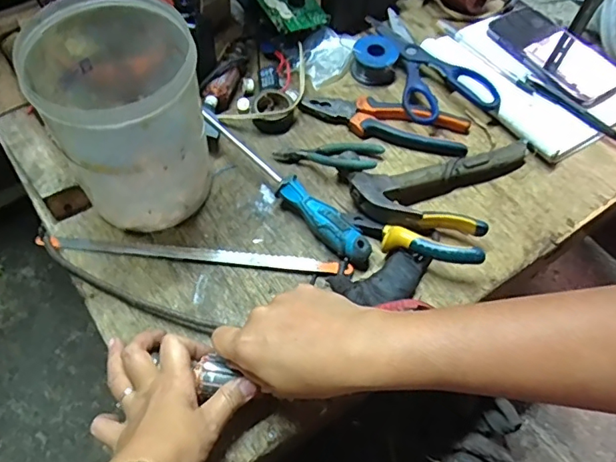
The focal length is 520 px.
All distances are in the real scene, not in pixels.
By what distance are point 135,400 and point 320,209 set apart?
233mm

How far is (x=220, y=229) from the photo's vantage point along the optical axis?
520 millimetres

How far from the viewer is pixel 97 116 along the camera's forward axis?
36.9cm

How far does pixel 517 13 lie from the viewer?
26.41 inches

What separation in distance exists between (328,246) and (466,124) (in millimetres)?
224

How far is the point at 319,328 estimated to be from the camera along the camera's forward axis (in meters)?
0.358

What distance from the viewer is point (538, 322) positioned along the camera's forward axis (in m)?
0.315

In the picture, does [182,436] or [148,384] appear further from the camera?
[148,384]

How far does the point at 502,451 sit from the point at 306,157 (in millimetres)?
434

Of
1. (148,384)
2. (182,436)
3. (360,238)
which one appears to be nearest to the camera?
(182,436)

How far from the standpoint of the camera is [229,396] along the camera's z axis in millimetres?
396

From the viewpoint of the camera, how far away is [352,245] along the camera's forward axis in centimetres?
48.7

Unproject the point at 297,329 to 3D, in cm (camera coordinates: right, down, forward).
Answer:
(-0.8, 6.9, 36.3)

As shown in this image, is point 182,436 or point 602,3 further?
point 602,3

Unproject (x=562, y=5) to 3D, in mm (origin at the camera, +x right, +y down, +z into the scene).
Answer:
(458, -405, 948)

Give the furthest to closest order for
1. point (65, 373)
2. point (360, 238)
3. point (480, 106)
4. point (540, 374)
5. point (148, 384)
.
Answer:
point (65, 373) > point (480, 106) > point (360, 238) > point (148, 384) > point (540, 374)

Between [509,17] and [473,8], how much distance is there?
0.047 m

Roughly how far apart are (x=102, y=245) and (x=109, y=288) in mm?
52

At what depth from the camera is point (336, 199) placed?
54.5 cm

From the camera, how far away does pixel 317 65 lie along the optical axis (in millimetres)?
628

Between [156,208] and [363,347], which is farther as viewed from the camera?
[156,208]

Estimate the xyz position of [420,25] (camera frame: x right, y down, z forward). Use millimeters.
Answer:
(149, -272, 691)

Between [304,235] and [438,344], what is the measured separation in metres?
0.223
